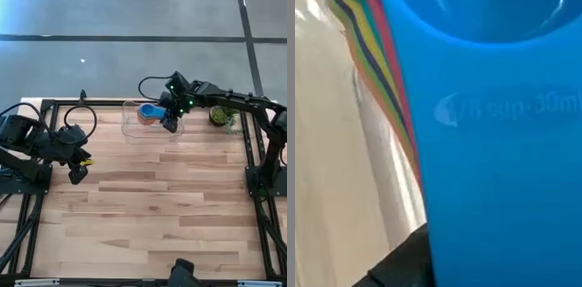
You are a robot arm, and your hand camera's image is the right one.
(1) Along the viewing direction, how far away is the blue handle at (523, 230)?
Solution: It's about 7.1 centimetres away.
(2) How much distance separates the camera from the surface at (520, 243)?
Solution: About 7.1 centimetres.
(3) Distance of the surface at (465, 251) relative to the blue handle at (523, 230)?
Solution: It's about 1.1 centimetres.
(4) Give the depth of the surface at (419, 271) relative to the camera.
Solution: That's 7.5 centimetres.
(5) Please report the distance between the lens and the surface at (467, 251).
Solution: That's 7.3 centimetres.
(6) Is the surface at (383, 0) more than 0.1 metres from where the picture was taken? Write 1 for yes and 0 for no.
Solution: 0
